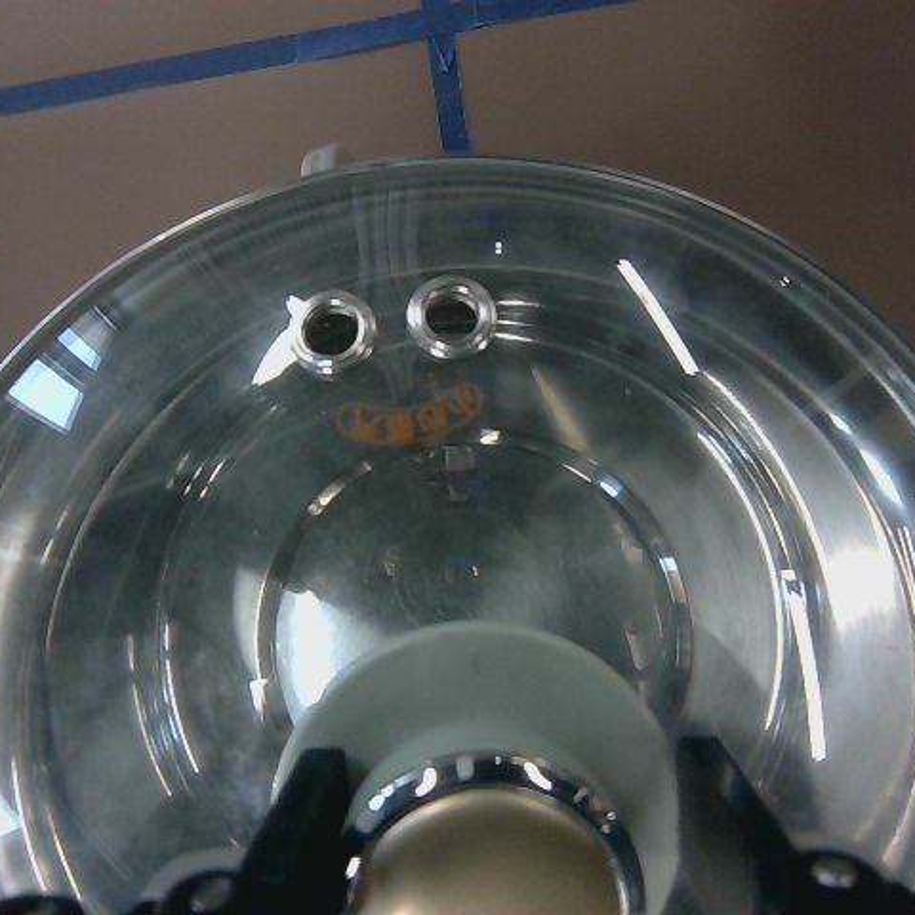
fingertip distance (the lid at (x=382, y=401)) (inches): 4.3
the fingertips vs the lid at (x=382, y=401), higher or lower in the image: lower
